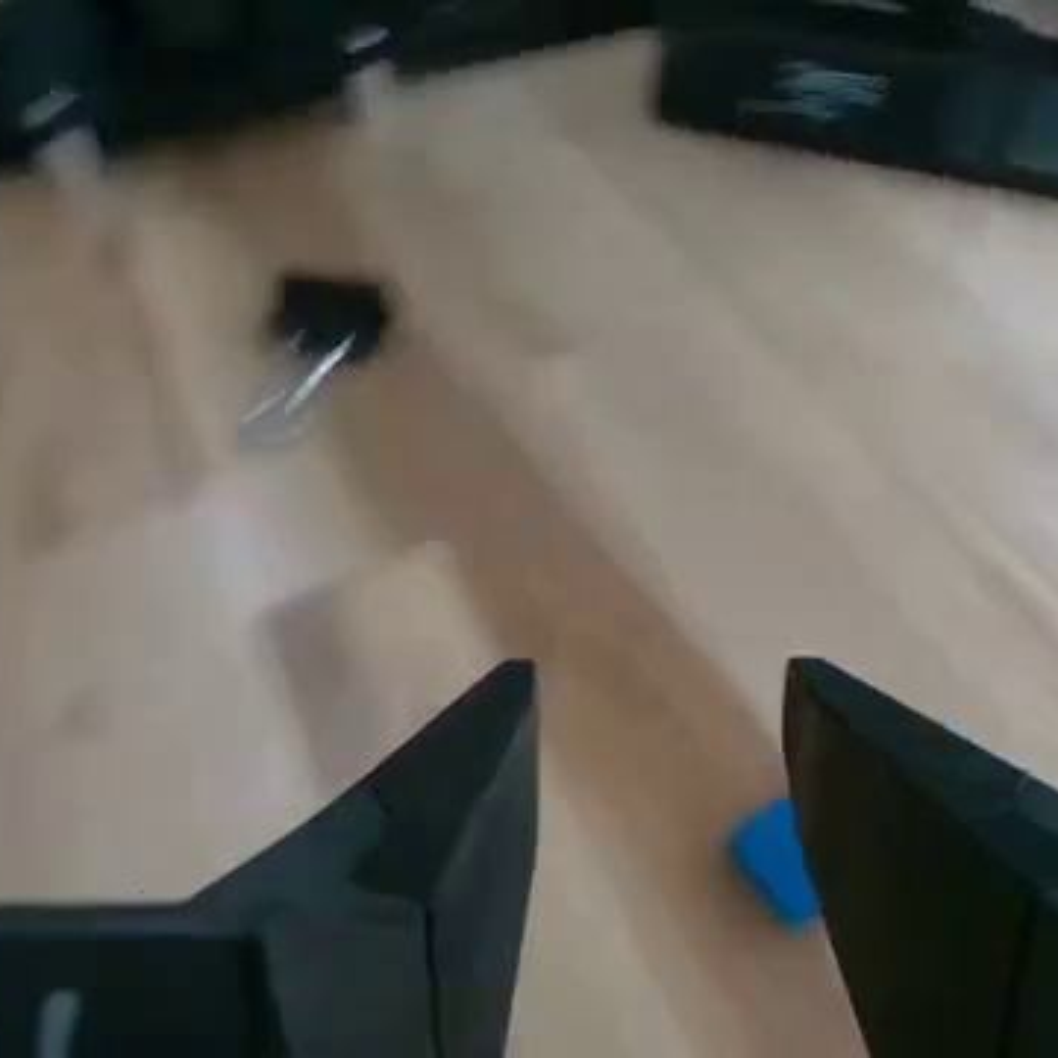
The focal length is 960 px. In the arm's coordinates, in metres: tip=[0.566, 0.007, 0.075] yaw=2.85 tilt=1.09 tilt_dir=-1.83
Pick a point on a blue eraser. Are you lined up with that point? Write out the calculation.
Blue eraser: at (771, 862)
Where the gripper would land if lowered straight down: (678, 931)
Offset right in the picture ≈ 0.017 m
Offset up in the picture ≈ 0.010 m
Picture right, in the arm's axes = (cos(yaw), sin(yaw)) = (cos(2.85), sin(2.85)) = (-0.958, 0.287)
Picture up, in the arm's axes = (-sin(yaw), cos(yaw)) = (-0.287, -0.958)
Move = offset right * picture right + offset up * picture up = 0.017 * (-0.958, 0.287) + 0.010 * (-0.287, -0.958) = (-0.019, -0.005) m
Target = tip + move = (0.566, 0.007) + (-0.019, -0.005) = (0.547, 0.002) m
Length of the move = sqrt((-0.019)^2 + (-0.005)^2) = 0.01965 m
Lined up (within 0.02 m)? 0.01965 < 0.02, so yes
